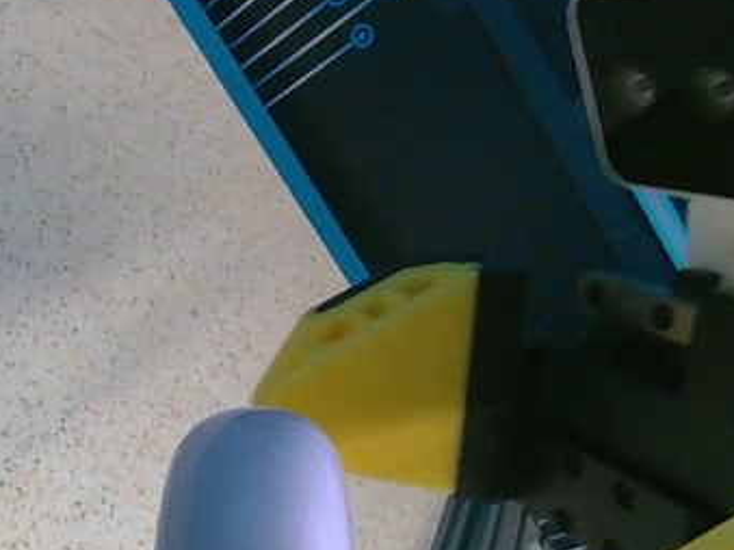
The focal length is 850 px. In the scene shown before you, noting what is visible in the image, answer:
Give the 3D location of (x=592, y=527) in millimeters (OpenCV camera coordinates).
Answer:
(52, 59, 200)

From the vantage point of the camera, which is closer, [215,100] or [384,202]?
[215,100]

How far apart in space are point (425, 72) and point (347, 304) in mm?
492

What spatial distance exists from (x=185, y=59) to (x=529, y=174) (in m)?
0.269

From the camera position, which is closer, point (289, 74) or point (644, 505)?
point (644, 505)

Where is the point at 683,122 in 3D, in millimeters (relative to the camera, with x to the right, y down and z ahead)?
(54, -26, 158)

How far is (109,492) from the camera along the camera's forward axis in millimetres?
343

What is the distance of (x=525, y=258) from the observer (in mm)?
687

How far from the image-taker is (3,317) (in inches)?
13.44

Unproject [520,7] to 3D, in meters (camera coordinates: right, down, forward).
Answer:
(0.105, -0.187, 0.638)

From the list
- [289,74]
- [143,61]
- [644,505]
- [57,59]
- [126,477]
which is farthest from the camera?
[289,74]

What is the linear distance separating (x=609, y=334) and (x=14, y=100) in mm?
333

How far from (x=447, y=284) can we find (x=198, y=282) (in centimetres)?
30.5

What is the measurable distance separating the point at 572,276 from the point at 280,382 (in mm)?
531

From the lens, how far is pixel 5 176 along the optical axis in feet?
1.261

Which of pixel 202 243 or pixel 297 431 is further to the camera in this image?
pixel 202 243

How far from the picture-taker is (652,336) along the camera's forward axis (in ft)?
0.639

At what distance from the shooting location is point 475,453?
0.213m

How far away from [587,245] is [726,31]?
21.17 inches

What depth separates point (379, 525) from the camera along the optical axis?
522mm

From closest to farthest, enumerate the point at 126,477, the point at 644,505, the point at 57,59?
the point at 644,505 < the point at 126,477 < the point at 57,59

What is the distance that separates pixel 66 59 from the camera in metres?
0.477

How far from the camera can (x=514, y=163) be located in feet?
2.196
